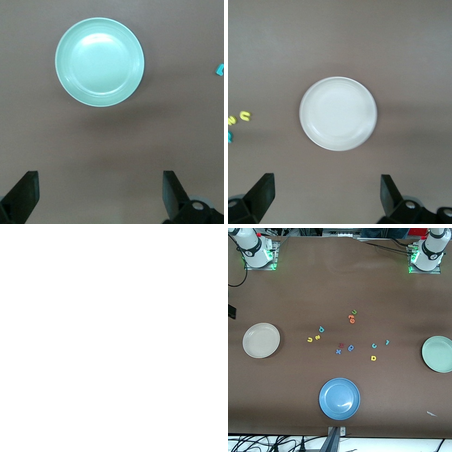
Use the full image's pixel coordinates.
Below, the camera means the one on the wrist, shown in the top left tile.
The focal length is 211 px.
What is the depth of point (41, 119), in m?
0.526
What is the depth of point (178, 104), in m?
0.513
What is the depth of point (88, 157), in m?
0.551
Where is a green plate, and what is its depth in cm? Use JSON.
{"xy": [99, 62], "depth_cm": 48.1}
